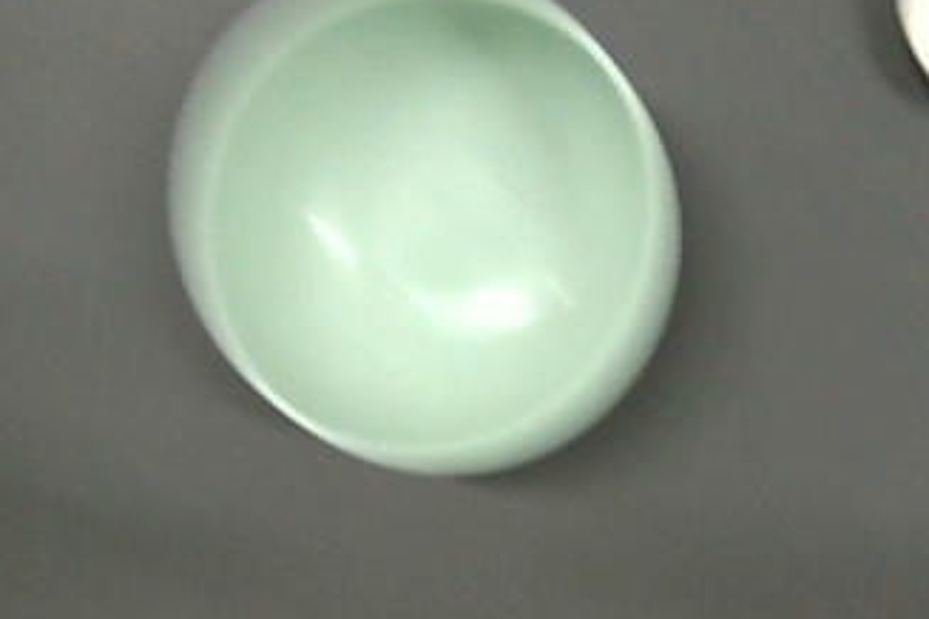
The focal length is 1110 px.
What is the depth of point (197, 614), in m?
0.396
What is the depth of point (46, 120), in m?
0.360
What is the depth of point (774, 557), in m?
0.375
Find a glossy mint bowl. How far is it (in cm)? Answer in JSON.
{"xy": [427, 208], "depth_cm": 35.1}
